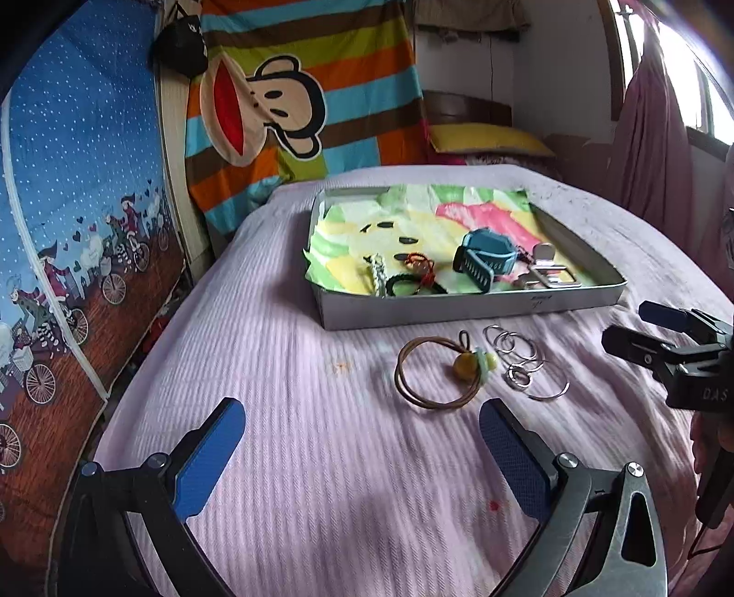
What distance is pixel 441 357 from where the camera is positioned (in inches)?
7.43

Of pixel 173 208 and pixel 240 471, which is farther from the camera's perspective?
pixel 173 208

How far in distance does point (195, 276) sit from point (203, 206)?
0.358m

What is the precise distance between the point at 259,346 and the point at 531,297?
8.28 inches

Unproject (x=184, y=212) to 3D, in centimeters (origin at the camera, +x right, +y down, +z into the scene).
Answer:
(-84.8, -51.2, 108.1)

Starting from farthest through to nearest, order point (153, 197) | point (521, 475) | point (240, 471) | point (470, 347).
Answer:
1. point (153, 197)
2. point (470, 347)
3. point (240, 471)
4. point (521, 475)

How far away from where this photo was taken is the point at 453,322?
216 millimetres

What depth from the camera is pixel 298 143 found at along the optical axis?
1.186 metres

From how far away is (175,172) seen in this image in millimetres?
953

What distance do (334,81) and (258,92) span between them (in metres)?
0.420

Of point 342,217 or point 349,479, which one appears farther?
point 342,217

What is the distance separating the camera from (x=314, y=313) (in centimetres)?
20.7

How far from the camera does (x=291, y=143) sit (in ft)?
3.801

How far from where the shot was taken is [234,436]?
9.7 centimetres

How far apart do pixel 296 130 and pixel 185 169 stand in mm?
590

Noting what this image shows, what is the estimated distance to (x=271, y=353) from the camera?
6.65 inches

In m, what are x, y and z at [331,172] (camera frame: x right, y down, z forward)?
(-0.160, -0.760, 1.311)
